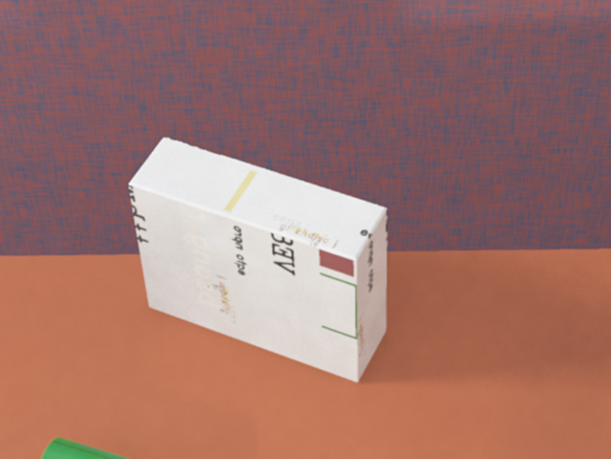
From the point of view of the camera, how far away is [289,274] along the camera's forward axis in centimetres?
52.2

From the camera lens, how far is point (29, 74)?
0.870 m

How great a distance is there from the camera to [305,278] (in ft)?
1.705

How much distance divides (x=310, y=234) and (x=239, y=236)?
0.089 ft

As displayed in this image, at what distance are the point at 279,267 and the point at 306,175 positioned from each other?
0.409 metres

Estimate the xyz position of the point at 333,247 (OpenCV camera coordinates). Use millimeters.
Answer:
(9, 6, 503)

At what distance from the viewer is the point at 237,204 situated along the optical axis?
0.518 metres

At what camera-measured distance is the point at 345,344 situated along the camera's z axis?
0.537m

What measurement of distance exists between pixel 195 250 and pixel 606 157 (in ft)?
1.439

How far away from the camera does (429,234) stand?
0.967 m

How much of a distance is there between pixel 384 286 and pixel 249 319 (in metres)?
0.051

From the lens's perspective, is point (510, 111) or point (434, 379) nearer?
point (434, 379)

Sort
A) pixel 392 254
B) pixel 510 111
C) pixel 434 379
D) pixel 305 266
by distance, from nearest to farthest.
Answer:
pixel 305 266, pixel 434 379, pixel 392 254, pixel 510 111

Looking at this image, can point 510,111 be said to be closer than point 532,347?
No

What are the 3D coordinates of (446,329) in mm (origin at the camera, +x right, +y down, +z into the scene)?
(52, 37, 566)

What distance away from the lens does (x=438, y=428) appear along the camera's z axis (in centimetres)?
53.6

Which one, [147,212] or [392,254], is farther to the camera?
[392,254]

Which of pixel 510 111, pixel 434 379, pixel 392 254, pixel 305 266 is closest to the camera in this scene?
pixel 305 266

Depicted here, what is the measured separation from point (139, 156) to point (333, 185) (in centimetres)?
11.9

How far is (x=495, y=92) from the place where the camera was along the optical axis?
87.6 centimetres

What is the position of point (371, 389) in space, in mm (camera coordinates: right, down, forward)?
(24, 57, 548)

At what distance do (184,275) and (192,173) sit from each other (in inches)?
1.68

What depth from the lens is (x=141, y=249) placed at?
0.551 m
